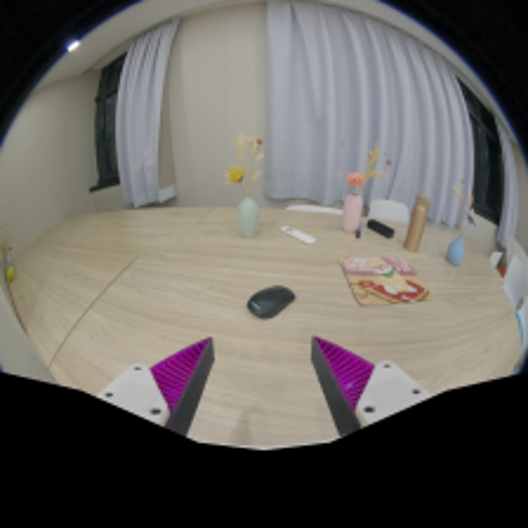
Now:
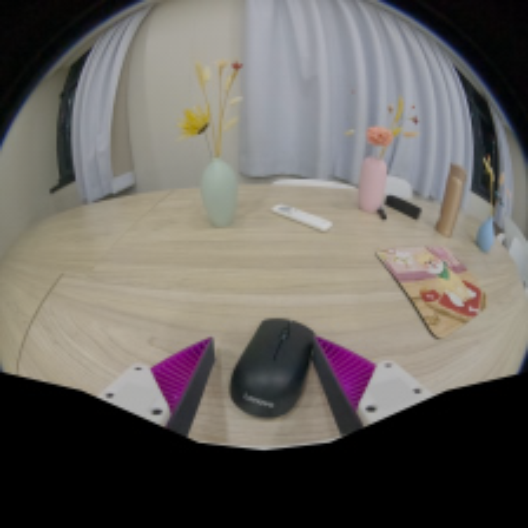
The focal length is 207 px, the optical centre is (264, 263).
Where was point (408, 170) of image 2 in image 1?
[406, 195]
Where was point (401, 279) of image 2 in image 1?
[349, 273]
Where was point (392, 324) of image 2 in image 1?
[332, 292]
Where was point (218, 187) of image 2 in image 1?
[247, 215]
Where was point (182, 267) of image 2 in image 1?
[226, 258]
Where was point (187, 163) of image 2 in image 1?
[221, 183]
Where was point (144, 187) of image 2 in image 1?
[186, 200]
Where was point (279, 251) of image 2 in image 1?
[279, 253]
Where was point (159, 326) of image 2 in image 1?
[214, 282]
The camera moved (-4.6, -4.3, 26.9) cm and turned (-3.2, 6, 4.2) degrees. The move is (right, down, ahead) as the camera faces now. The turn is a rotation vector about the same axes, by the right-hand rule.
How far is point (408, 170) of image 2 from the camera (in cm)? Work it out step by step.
Match in image 1: (406, 195)
Lens distortion: too large to triangulate
Estimated depth ≈ 91.8 cm
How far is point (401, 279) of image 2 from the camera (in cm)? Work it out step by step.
Match in image 1: (349, 273)
Lens distortion: too large to triangulate
Estimated depth ≈ 27.3 cm
